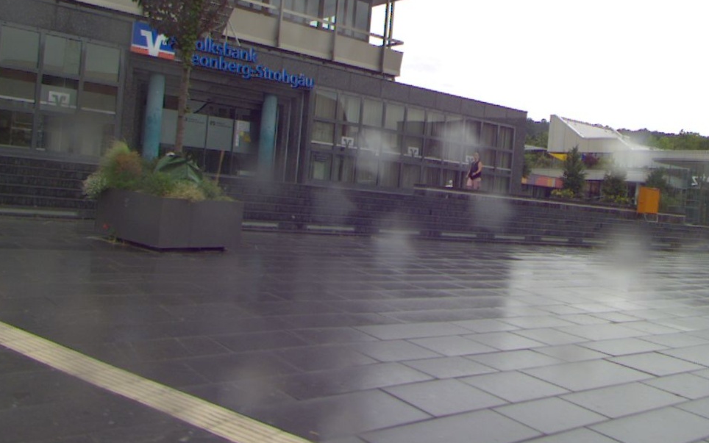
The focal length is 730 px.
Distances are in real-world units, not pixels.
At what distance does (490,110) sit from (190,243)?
67.4 feet

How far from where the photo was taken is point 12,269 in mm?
8017

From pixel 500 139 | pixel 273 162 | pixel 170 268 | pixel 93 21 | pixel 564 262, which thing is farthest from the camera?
pixel 500 139

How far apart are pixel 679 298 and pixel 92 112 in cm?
1574

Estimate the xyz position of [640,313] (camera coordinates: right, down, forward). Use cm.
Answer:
(386, 120, 950)

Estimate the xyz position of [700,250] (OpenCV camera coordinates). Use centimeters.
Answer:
(1266, 105, 2546)

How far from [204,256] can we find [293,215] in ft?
17.9

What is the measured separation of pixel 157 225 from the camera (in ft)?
33.8

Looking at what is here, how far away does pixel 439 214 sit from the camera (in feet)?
65.2

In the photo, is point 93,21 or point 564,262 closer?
point 564,262

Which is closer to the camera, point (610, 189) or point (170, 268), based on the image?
point (170, 268)

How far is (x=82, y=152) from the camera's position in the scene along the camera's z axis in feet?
66.8

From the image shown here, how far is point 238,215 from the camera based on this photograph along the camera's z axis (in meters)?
11.3

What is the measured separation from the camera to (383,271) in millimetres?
10945

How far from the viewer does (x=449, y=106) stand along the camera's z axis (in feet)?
91.1

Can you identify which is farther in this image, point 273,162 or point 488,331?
point 273,162

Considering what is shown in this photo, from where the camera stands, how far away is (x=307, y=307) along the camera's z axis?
7.49m

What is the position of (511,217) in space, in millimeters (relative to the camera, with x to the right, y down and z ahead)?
(4765, -96, 21557)

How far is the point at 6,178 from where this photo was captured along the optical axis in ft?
44.8

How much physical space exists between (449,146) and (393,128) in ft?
9.63

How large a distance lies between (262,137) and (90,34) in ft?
19.6

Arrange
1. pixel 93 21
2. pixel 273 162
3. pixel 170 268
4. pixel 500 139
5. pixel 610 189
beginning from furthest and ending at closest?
pixel 610 189 > pixel 500 139 > pixel 273 162 > pixel 93 21 > pixel 170 268

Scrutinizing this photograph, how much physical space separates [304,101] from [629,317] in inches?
667
